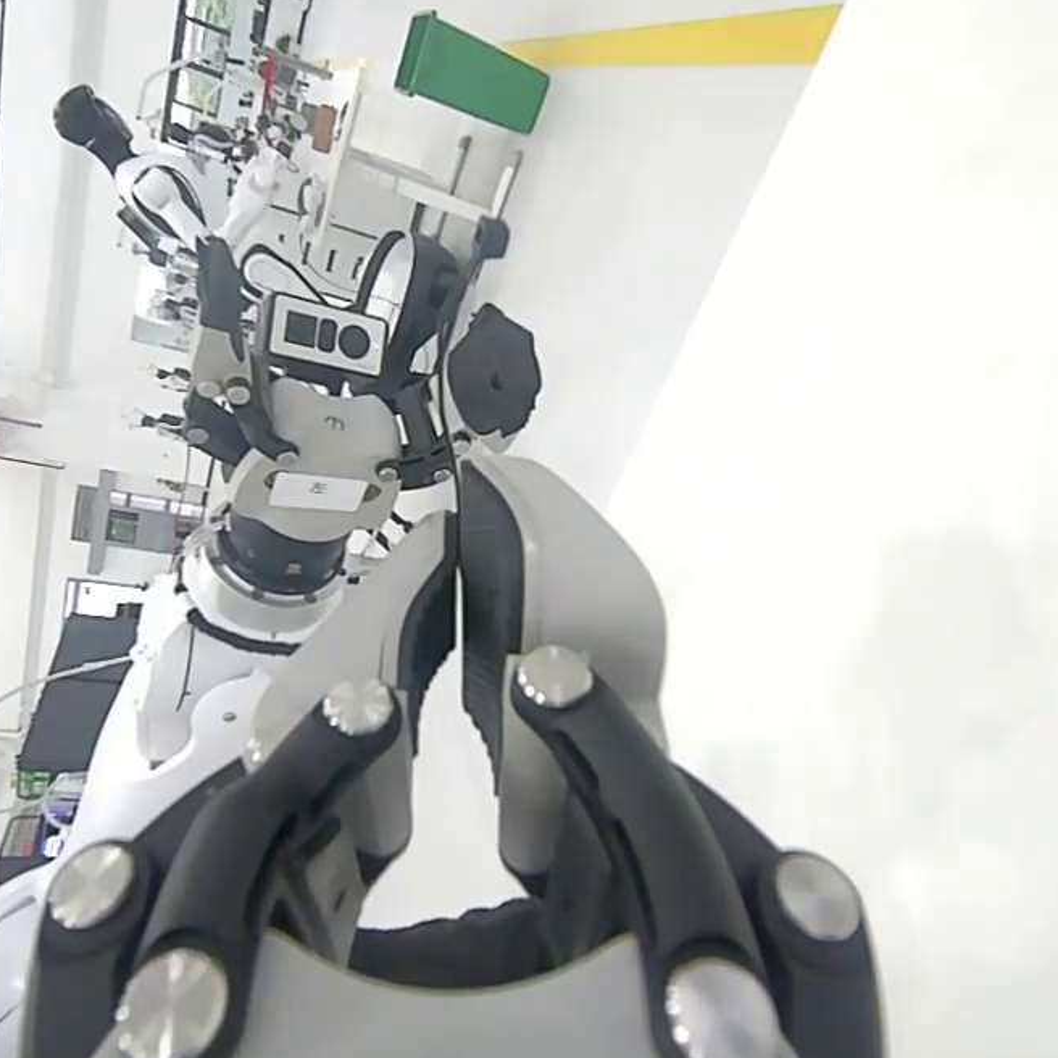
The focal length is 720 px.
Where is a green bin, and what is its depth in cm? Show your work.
Pixel: (445, 65)
Opposite edges: (403, 47), (543, 96)
Apparent size = √((543 - 403)² + (96 - 47)²) = 148 px
Actual size ≈ 48.0 cm
Distance = focal length · actual size / apparent size = 720 · 48.0 / 148 = 233.5 cm
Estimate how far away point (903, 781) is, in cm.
28.9
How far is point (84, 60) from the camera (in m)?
5.979
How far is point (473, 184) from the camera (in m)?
2.821
